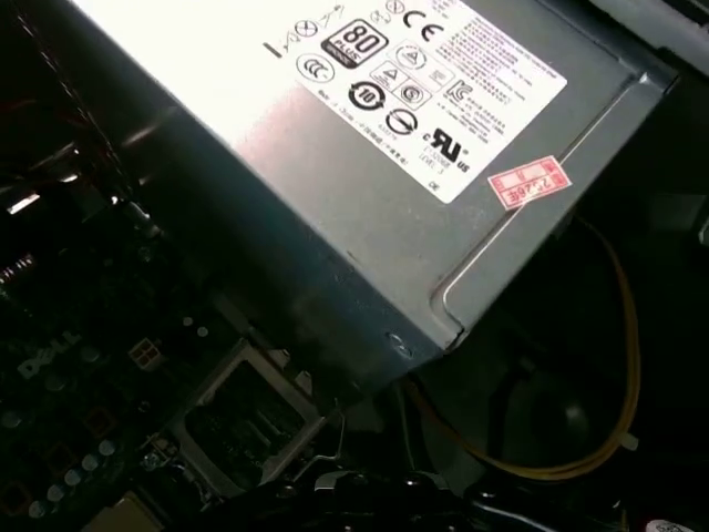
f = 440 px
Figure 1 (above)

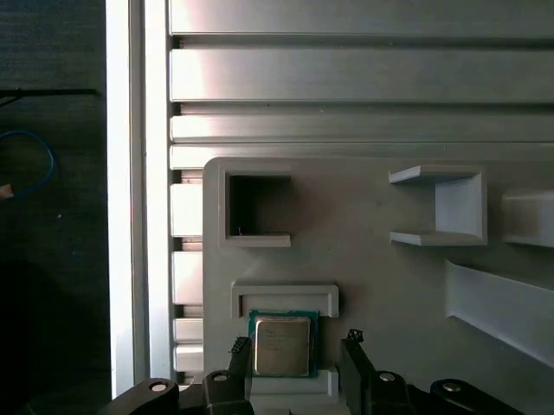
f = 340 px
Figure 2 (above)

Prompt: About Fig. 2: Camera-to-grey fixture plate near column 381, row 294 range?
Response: 19.9 cm

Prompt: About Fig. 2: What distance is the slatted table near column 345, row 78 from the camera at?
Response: 20.4 cm

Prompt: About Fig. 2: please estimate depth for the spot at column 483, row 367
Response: 20.2 cm

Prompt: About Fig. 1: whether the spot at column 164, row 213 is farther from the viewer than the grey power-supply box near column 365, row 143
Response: Yes

